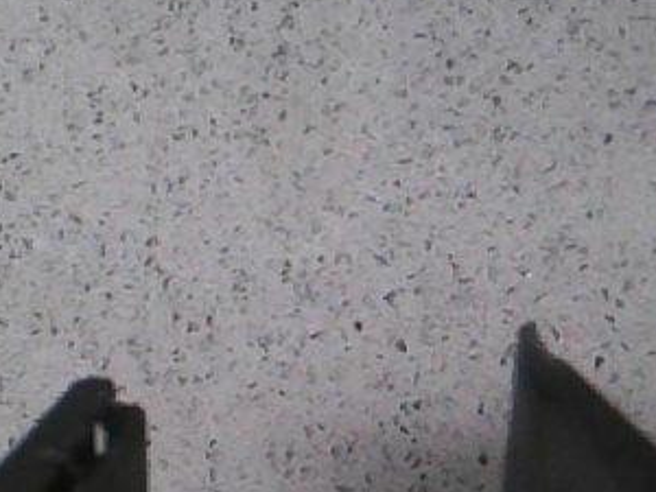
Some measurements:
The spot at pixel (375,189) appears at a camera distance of 9.7 inches.
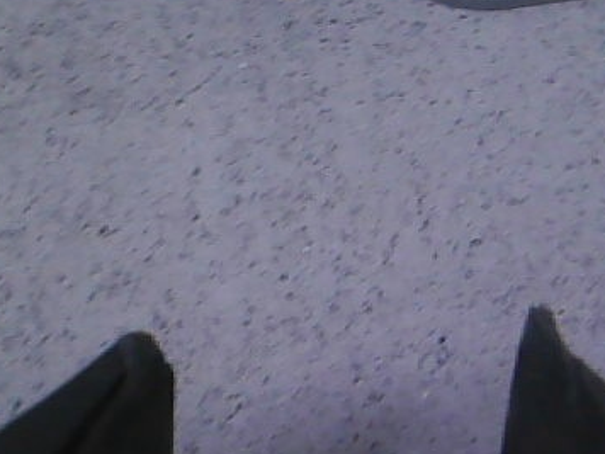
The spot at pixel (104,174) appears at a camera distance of 12.6 inches.
